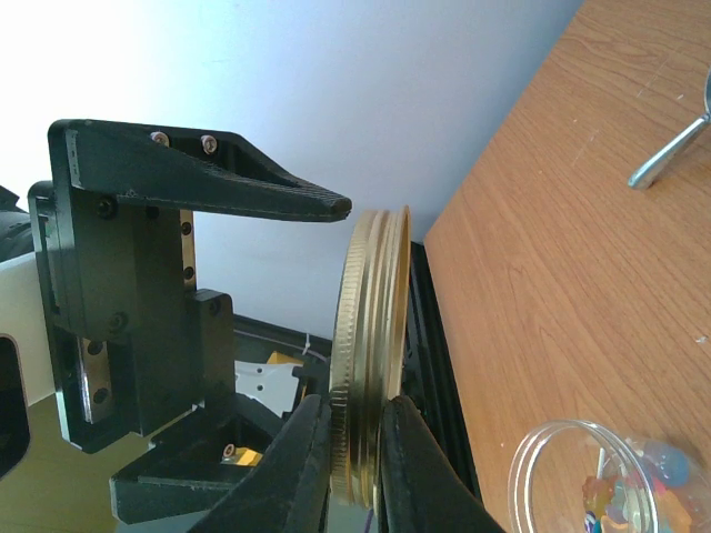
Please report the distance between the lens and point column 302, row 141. 60.6cm
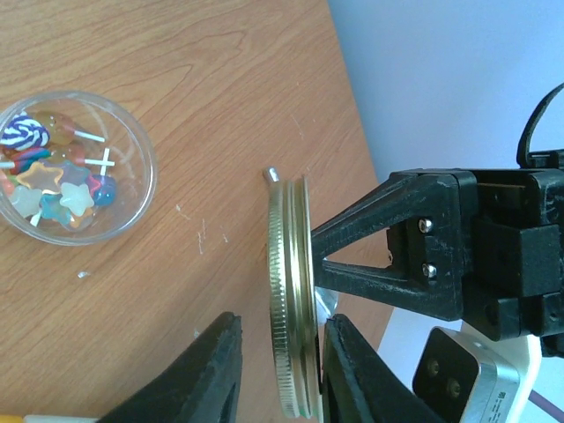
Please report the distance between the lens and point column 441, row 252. 15.1cm
